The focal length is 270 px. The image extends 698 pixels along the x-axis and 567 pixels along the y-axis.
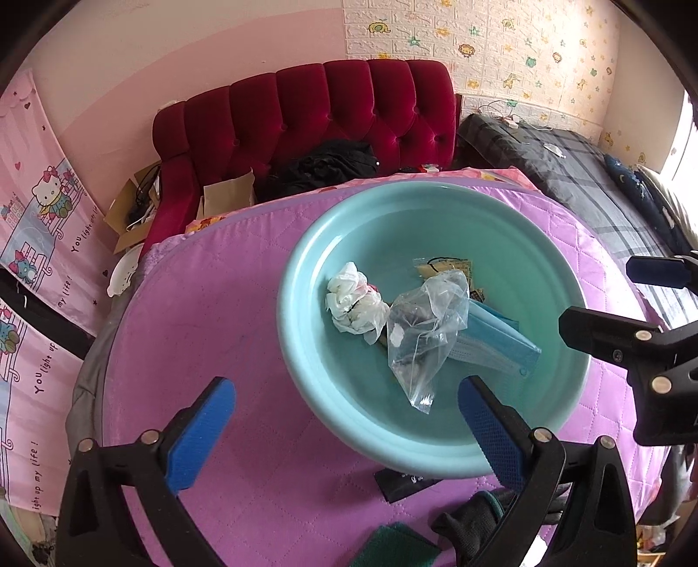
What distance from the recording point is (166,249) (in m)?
0.35

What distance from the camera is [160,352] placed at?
273 millimetres

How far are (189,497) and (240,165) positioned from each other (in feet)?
3.37

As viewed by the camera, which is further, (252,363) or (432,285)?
(252,363)

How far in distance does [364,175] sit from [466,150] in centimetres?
71.5

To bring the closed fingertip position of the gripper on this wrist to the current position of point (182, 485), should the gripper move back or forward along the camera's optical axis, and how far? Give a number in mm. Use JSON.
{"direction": "back", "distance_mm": 73}

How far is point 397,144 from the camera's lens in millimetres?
948

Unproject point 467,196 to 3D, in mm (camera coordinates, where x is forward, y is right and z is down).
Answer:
(251, 132, -113)

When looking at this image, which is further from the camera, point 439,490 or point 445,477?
point 439,490

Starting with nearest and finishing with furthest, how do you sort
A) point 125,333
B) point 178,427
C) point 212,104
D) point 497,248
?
point 178,427
point 497,248
point 125,333
point 212,104

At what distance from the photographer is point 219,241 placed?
35.8cm

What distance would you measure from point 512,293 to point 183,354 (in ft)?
1.26

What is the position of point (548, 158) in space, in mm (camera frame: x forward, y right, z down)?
(814, 916, -645)

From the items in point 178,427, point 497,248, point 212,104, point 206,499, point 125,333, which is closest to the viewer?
point 178,427

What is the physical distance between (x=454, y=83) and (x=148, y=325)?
1.46 meters

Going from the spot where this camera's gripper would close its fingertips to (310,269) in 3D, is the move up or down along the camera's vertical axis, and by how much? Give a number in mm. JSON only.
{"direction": "up", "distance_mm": 62}

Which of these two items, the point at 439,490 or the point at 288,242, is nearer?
the point at 439,490

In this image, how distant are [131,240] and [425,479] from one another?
1.14 m

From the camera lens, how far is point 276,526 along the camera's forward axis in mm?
180

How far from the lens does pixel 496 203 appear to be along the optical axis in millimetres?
239

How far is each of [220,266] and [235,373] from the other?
15.4 cm

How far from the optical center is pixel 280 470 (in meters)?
0.21

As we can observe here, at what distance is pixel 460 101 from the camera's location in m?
0.94

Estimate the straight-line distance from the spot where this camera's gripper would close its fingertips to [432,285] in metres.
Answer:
0.10

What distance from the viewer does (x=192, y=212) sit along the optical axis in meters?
0.81

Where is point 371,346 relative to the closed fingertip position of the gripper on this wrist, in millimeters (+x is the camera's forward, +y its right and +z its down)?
(130, 27, 9)

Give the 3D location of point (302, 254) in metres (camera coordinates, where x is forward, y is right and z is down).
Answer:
(0.218, -0.035, -0.039)
